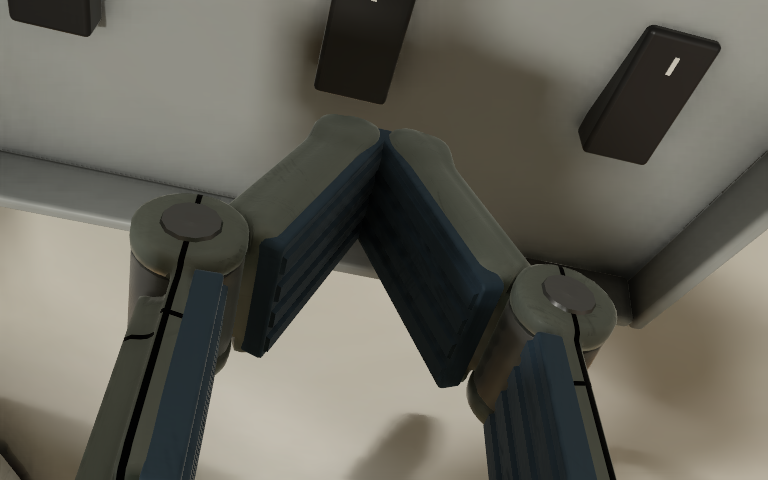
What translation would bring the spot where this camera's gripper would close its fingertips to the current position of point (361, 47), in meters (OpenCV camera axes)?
(-0.003, -0.042, 0.053)

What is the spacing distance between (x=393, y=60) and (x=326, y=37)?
1.8 cm

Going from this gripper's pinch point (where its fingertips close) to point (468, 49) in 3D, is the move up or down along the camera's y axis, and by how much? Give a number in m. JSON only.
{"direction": "up", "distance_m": 0.044}

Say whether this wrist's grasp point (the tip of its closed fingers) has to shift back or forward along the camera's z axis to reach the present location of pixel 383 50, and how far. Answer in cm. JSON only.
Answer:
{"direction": "forward", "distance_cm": 5.4}

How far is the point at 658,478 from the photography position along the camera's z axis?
2.030 feet

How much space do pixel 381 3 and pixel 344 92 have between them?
0.027 meters

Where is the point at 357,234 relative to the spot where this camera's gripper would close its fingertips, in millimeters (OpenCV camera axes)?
(-2, 6, 4)

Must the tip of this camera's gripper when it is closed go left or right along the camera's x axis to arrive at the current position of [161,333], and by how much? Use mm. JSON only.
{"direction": "left", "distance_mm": 22}

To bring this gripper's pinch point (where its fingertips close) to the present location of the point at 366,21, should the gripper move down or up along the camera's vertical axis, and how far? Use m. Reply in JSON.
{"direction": "up", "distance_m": 0.047}

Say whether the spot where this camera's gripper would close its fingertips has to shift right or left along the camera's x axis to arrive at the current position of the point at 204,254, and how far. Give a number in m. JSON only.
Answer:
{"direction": "left", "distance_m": 0.019}

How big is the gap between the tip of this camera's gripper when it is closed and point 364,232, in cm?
0.7

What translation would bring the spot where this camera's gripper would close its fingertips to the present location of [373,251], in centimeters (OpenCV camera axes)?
(0.1, 0.9, 0.0)

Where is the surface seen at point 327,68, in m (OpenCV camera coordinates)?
(-0.015, -0.045, 0.185)

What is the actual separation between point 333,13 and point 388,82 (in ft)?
0.078

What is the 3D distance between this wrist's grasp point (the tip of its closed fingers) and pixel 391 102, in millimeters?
86

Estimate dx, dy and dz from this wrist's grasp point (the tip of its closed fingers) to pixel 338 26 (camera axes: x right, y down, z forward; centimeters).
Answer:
(-0.9, -4.6, 4.9)

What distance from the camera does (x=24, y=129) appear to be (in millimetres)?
230

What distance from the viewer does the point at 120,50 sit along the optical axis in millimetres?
198

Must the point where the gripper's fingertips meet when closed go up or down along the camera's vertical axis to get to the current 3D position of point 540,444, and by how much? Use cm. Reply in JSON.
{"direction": "down", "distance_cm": 3.1}

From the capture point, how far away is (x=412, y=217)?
0.372 feet
